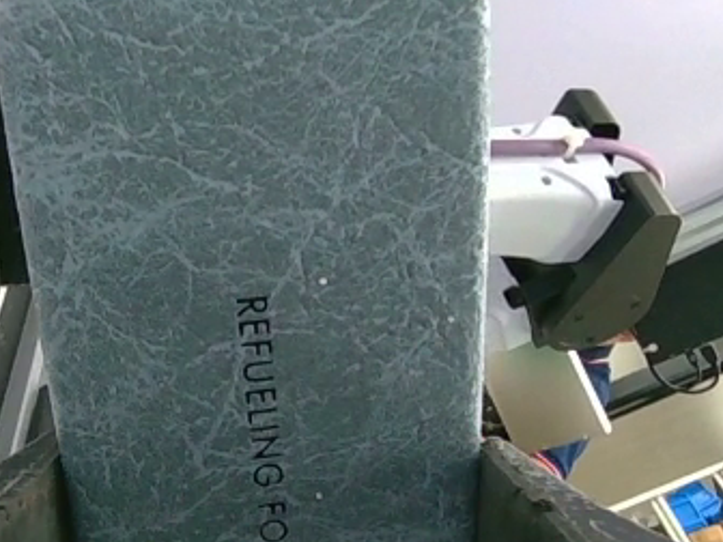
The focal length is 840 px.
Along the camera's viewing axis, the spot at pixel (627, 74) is 85 cm out.
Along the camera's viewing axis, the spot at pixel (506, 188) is 40 cm out.
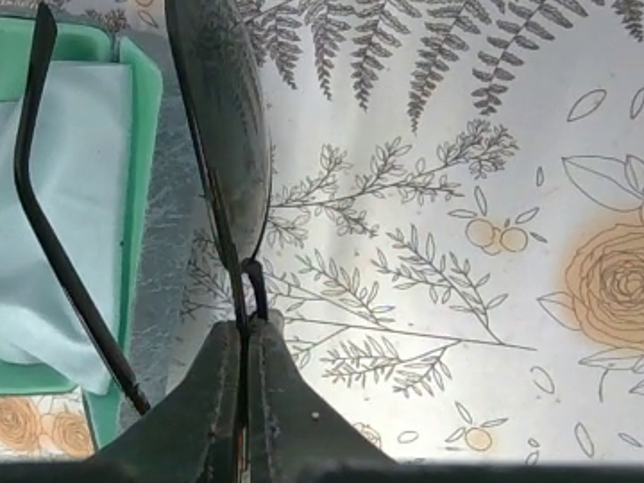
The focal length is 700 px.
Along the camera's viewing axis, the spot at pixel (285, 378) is 11 cm out.
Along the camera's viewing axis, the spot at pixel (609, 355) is 23 cm out.
